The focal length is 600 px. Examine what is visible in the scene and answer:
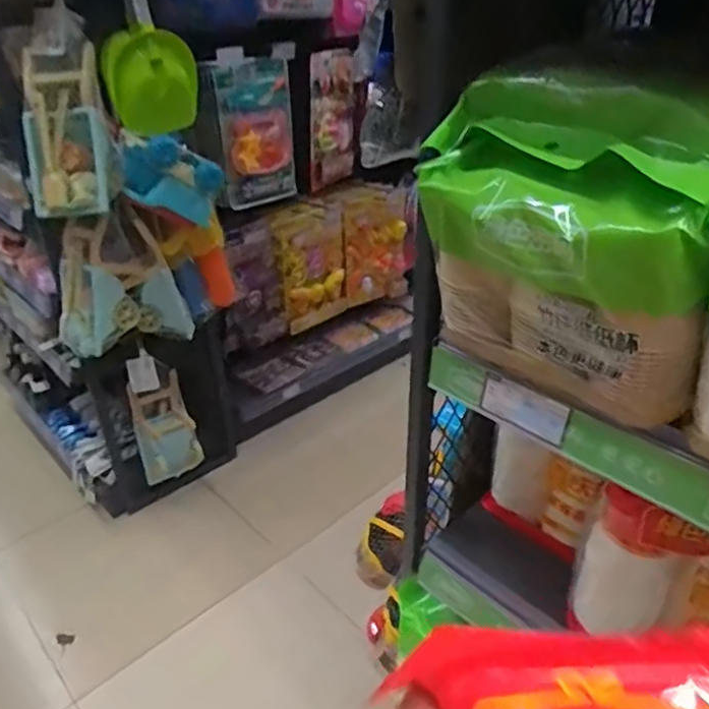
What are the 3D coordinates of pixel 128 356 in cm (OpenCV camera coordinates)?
(-59.3, 0.6, 158.2)

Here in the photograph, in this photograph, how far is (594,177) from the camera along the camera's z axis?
16.30 inches

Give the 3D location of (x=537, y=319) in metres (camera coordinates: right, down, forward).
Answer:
(0.132, -0.025, 0.435)

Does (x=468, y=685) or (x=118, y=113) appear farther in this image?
(x=118, y=113)

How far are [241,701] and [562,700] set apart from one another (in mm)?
1376

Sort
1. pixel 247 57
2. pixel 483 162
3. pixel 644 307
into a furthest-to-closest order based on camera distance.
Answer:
pixel 247 57
pixel 483 162
pixel 644 307

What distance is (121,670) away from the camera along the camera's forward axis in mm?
1375

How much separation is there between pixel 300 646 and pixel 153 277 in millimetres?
957

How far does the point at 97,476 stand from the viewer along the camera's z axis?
1690mm

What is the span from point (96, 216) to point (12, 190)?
264mm

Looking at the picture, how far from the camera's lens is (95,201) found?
3.979ft

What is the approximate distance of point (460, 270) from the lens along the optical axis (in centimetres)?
48.6

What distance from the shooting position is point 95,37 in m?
1.25

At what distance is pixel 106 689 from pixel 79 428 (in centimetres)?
73.4

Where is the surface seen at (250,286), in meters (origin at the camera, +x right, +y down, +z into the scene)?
(-0.339, -0.222, 1.976)

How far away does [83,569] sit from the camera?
62.36 inches

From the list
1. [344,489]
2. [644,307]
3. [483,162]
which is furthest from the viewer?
[344,489]

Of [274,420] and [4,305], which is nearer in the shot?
[4,305]

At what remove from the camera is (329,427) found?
6.914ft

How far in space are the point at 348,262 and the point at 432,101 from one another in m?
1.71

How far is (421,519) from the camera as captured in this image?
72.6cm

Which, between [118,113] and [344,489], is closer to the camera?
[118,113]

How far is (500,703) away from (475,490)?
0.55 m
